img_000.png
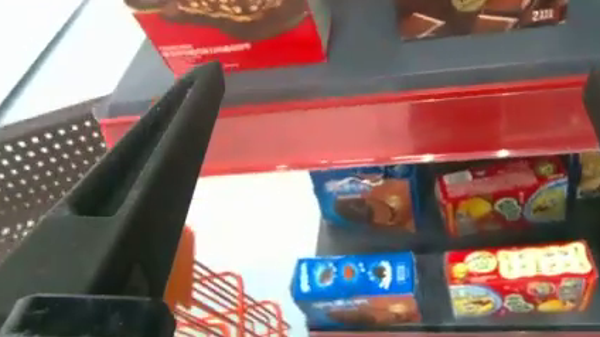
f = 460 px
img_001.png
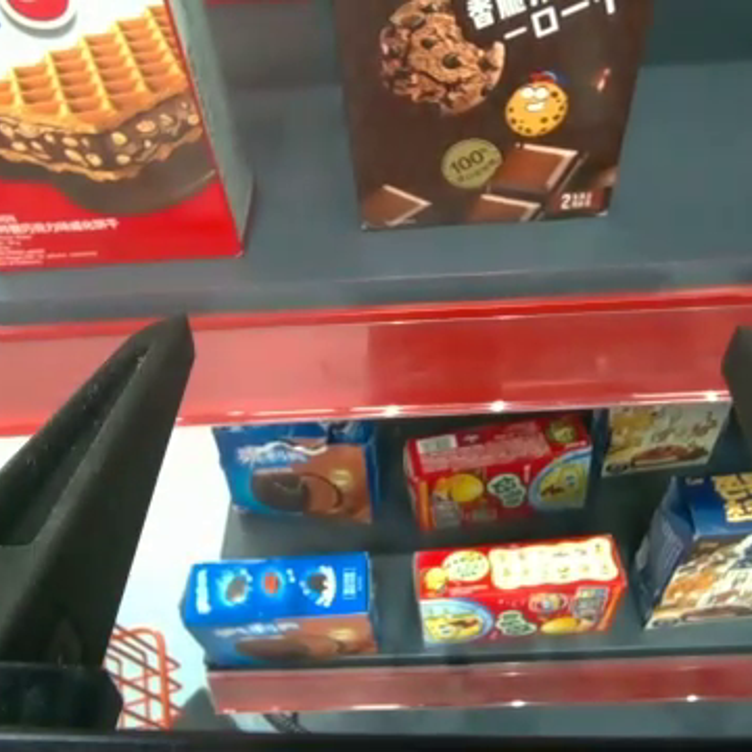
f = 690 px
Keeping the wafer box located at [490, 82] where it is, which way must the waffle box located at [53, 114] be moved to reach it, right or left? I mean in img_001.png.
Right
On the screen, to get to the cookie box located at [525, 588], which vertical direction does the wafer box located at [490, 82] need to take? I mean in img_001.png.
Down
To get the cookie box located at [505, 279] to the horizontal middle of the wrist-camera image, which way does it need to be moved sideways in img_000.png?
Left
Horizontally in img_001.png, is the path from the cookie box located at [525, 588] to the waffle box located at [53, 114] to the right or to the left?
Left
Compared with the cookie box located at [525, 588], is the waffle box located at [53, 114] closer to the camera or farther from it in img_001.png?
Closer
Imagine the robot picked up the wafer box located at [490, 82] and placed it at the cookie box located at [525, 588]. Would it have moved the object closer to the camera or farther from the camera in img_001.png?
Farther
